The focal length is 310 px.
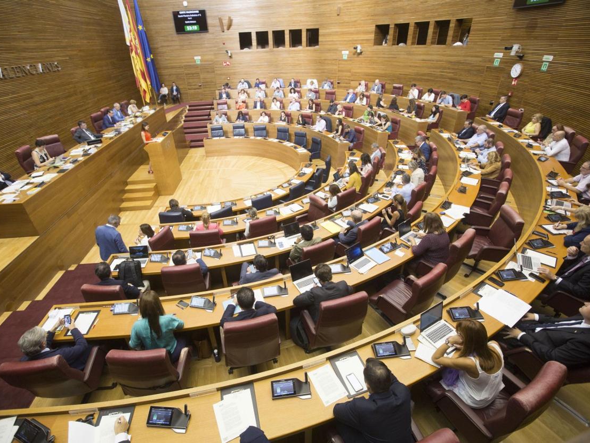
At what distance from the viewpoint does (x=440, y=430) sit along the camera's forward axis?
191 centimetres

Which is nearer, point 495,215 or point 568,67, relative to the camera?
point 495,215

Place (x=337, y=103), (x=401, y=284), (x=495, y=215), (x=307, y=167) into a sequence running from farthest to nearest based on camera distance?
1. (x=337, y=103)
2. (x=307, y=167)
3. (x=495, y=215)
4. (x=401, y=284)

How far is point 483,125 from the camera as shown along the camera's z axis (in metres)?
8.72

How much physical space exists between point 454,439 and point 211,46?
1796cm

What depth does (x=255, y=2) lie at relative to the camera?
1483 cm

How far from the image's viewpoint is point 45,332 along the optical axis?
9.45 ft

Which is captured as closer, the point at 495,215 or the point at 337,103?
the point at 495,215

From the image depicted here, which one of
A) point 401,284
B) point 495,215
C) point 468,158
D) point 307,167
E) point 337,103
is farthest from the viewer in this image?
point 337,103

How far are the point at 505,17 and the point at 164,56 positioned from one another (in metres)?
14.7

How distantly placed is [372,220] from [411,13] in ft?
37.5

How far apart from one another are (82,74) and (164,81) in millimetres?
6166

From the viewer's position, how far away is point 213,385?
265 cm

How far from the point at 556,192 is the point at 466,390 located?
4.51 m

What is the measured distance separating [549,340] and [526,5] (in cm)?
983

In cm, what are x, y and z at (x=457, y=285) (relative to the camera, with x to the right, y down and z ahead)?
(251, 99, 488)

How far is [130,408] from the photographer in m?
2.54

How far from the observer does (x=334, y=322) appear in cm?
330

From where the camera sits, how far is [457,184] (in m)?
6.16

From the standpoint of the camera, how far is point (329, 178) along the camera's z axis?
9430 mm

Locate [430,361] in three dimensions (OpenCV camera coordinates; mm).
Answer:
(1215, 1250, 2804)

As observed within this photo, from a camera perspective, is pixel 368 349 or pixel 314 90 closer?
pixel 368 349

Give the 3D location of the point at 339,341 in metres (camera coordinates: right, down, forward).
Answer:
(0.51, 1.37, 3.53)
